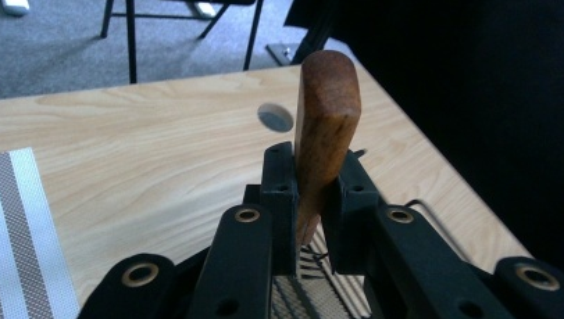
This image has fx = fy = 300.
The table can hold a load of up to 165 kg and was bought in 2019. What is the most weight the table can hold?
The table can hold up to 165 kg.
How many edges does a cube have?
Twelve
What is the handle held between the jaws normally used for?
It is used for holding a tool or utensil by hand.
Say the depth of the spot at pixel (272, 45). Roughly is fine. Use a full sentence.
The camera is separated from the spot at pixel (272, 45) by 156 centimetres.
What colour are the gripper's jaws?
Black
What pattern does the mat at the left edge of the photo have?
Stripes
